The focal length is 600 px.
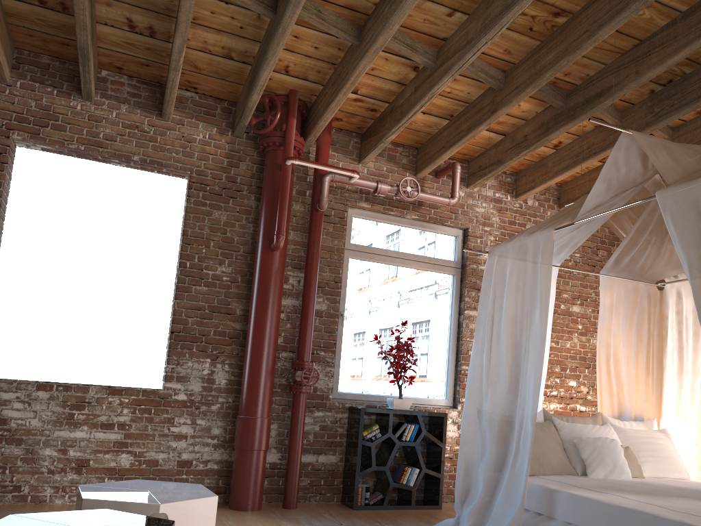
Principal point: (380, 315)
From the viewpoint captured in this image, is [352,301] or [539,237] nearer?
[539,237]

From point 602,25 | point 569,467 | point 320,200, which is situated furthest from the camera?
point 320,200

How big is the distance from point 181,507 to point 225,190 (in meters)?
3.31

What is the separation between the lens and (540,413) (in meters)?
4.67

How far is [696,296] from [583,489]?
4.69ft

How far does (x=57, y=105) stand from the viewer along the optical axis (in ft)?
15.4

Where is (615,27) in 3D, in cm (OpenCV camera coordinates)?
(139, -172, 360)

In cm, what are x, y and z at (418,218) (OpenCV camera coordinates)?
(37, -94, 590)

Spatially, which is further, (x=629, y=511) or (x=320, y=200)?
(x=320, y=200)

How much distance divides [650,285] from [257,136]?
367 centimetres

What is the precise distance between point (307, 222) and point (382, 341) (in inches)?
51.4

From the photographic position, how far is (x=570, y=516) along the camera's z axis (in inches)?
137

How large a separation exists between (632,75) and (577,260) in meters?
2.68

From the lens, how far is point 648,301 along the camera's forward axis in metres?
5.23

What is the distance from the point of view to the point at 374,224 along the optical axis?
227 inches

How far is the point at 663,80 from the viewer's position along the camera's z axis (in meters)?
4.57

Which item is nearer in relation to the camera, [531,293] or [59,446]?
[531,293]

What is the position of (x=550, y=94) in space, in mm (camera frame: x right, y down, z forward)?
(1313, -1715, 4686)

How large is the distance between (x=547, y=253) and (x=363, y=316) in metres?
2.17

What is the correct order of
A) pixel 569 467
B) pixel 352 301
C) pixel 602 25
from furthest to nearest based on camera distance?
pixel 352 301 > pixel 569 467 > pixel 602 25

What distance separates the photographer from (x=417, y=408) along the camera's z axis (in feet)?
18.6

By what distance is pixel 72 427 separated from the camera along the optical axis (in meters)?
4.52

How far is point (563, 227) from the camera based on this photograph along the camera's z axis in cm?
381
